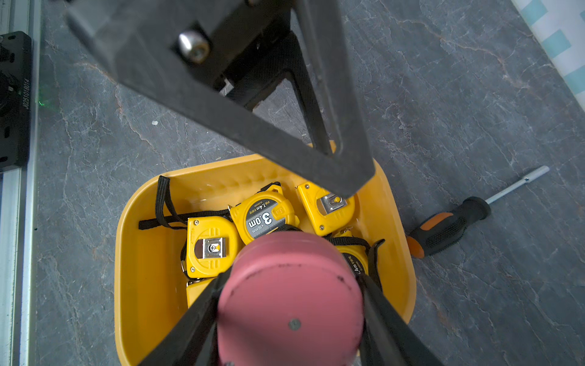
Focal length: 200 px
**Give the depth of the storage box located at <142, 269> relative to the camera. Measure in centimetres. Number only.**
18.9

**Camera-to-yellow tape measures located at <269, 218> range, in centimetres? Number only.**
21.0

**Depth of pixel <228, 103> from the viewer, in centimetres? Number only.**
6.6

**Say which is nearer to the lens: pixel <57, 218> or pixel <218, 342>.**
pixel <218, 342>

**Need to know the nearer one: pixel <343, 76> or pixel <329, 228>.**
pixel <343, 76>

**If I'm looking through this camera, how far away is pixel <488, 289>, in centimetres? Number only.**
22.4

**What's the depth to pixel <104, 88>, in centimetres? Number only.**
28.4

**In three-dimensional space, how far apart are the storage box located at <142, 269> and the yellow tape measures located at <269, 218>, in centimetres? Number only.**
12.4

